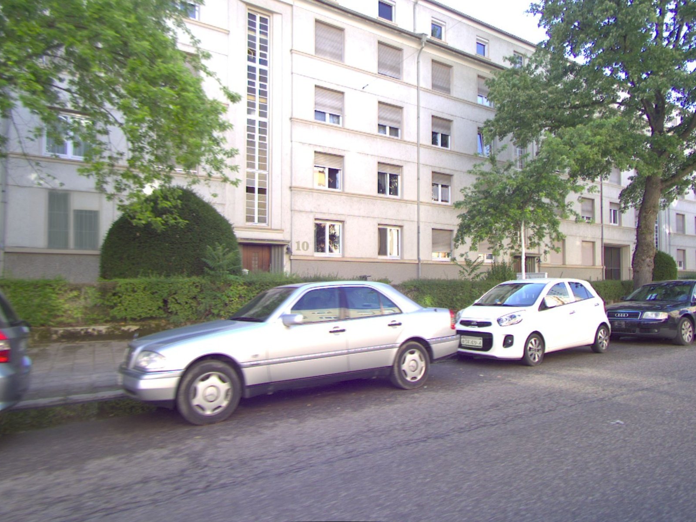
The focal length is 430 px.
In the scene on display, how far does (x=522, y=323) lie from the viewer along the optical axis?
7292 millimetres

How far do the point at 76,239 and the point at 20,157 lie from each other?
3022mm

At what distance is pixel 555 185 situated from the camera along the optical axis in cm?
1495

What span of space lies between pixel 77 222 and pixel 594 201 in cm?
3252

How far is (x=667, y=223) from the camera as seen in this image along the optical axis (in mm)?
37534

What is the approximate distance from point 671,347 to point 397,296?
6.04m

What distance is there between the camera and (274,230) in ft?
61.9

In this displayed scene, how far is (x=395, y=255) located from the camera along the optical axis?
22087 millimetres

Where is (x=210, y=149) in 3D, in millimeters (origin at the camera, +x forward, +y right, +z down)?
(9285, -2995, -2327)

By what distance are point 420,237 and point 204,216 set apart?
1401cm

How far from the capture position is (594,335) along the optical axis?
8710 mm

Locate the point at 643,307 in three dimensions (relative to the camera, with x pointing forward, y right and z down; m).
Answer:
(9.82, 6.69, 1.02)

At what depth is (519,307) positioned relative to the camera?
24.0 feet

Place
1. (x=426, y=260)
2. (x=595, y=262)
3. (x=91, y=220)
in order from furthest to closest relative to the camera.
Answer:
(x=595, y=262)
(x=426, y=260)
(x=91, y=220)

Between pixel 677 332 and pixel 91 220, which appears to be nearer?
pixel 677 332

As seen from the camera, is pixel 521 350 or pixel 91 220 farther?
pixel 91 220

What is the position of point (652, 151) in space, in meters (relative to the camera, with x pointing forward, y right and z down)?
(18.62, 13.05, -4.52)

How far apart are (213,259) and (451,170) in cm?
1740

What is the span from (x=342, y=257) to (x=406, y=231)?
420 centimetres

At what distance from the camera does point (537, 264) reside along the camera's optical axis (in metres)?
28.1

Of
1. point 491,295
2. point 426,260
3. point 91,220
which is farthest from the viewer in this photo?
point 426,260

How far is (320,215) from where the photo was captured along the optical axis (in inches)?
794

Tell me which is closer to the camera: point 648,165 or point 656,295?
point 656,295
